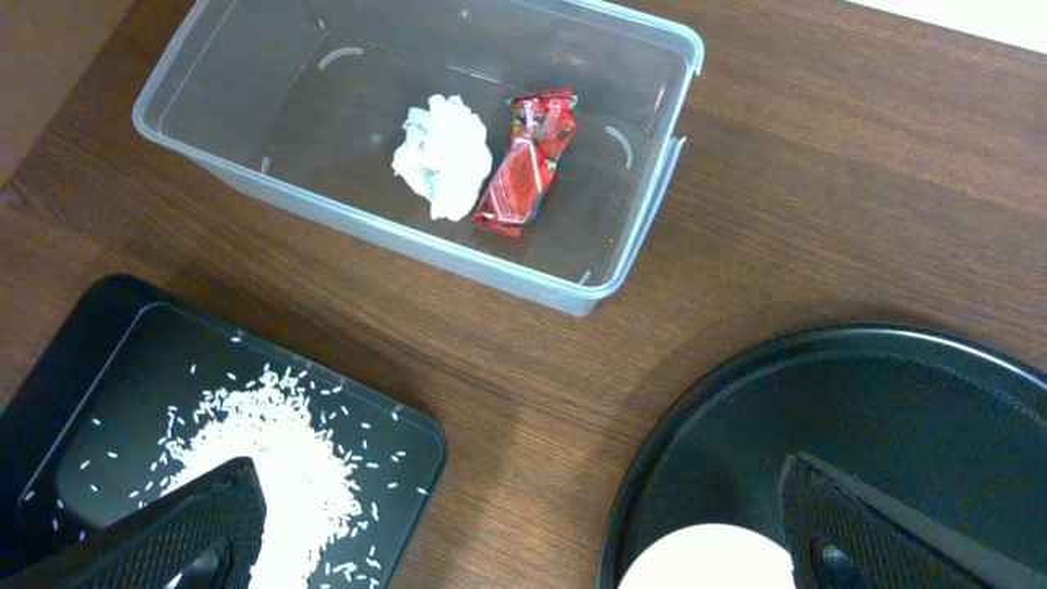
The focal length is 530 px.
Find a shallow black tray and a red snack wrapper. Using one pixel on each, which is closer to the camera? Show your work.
Shallow black tray: at (892, 400), depth ≈ 35.2 cm
Red snack wrapper: at (543, 112), depth ≈ 39.5 cm
Comparison: 35.2 < 39.5
Answer: shallow black tray
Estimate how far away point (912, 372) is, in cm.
35.7
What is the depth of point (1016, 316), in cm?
37.0
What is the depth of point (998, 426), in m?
0.345
